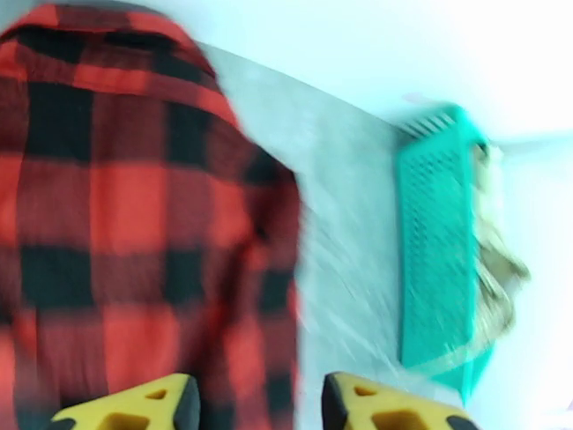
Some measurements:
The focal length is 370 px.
The cloth seen at [108, 235] stays put while the teal basket seen at [434, 162] is moved to it. Is that move closer to the camera or farther from the camera?
=> Closer.
is the cloth seen at [108, 235] left or right of the teal basket seen at [434, 162] in this picture?
=> Left.
To place the cloth seen at [108, 235] at the teal basket seen at [434, 162], would a person move it down or up in the picture?
=> Up.
